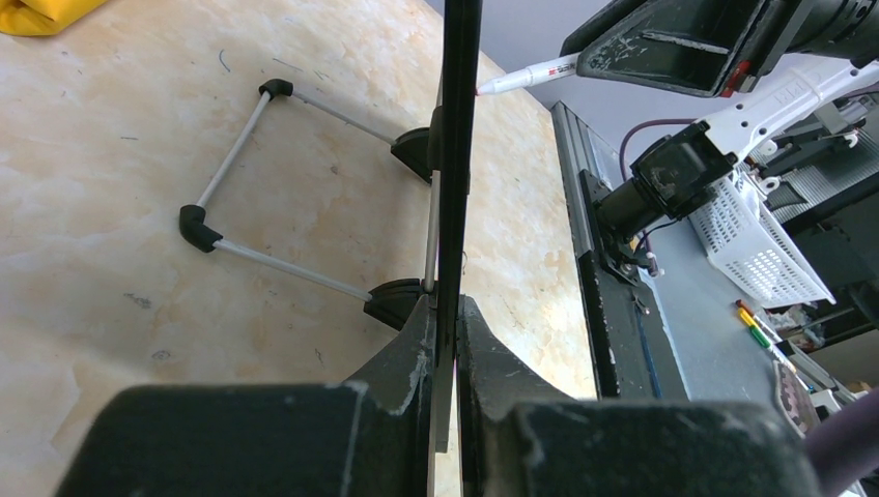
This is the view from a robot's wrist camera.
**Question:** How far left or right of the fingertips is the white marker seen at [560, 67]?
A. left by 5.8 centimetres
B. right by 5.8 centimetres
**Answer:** B

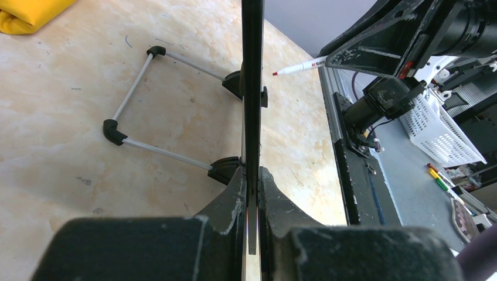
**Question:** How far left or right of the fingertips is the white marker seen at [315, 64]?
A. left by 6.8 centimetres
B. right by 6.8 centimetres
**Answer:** B

